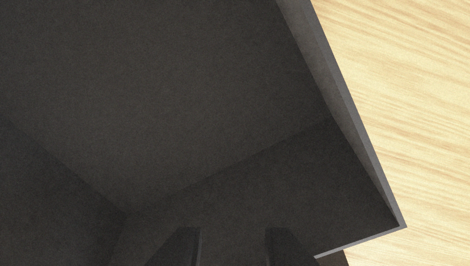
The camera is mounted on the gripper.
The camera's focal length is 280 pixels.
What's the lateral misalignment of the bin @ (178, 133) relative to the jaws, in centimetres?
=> From here, 3.2cm to the left.
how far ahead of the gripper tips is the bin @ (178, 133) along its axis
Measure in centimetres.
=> Roughly 7.2cm.
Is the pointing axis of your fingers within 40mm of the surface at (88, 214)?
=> nope
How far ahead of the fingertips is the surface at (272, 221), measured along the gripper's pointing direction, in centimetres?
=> 1.9cm along the approach axis.
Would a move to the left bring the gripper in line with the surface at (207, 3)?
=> yep
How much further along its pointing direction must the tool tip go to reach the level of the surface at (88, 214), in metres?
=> 0.055m forward.
